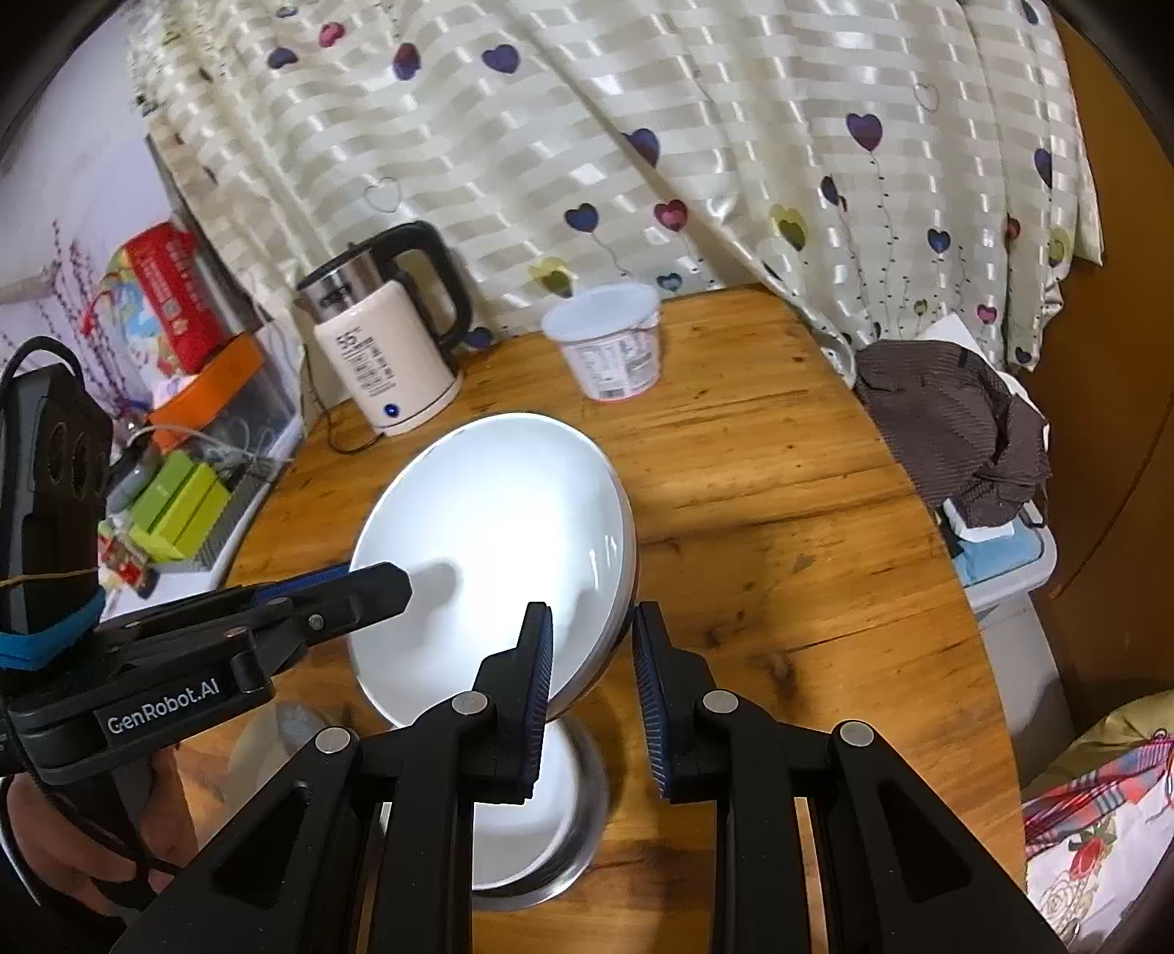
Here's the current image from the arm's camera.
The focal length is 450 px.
Prompt: Tell me the distance from the viewpoint to the dark cloth near (968,442).
Response: Estimated at 44.8 cm.

Prompt: What distance is the plastic tub near (605,332) from the camera at?
Response: Its depth is about 37.3 cm.

Prompt: Camera distance of the kettle?
Response: About 45.5 cm from the camera.

Prompt: How wide do my fingers need to spread to hold the plastic tub near (605,332)?
Response: Probably around 9.2 cm.

